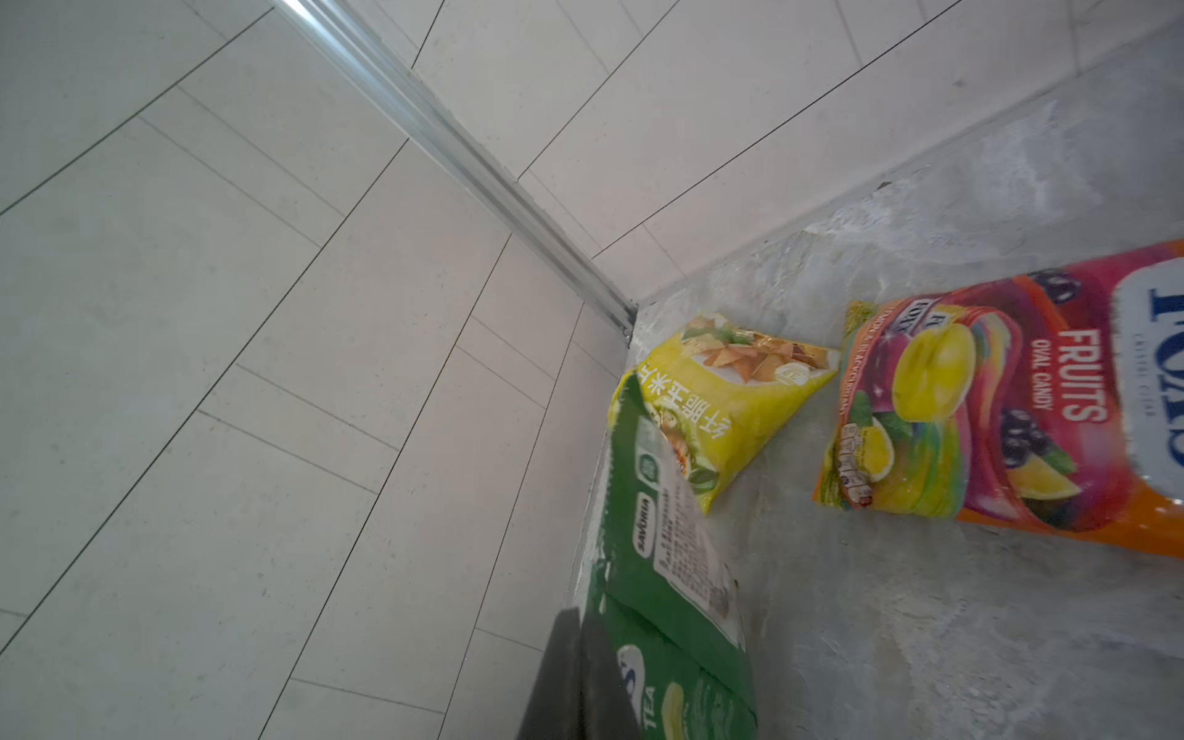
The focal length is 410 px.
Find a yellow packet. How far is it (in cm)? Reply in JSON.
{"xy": [725, 381], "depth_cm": 27.2}
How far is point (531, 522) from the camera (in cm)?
40.7
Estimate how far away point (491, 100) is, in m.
0.404
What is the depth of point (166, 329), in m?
0.256
